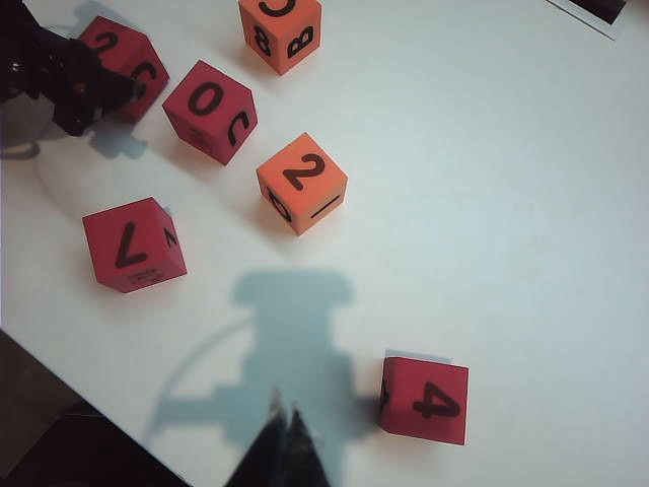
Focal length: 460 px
How far is the point at (464, 147) from where the picture was taken? -> It's about 42.1 centimetres away.
Say the depth of the point at (608, 467). -> It's 35.2 centimetres away.
i need the depth for the point at (562, 436) -> Looks like 35.6 centimetres.
Guess how far the point at (568, 330) is from the lens. -> The point at (568, 330) sits about 37.9 centimetres away.
Between the point at (464, 147) and the point at (358, 465), what's the distance? -> Around 28.2 centimetres.
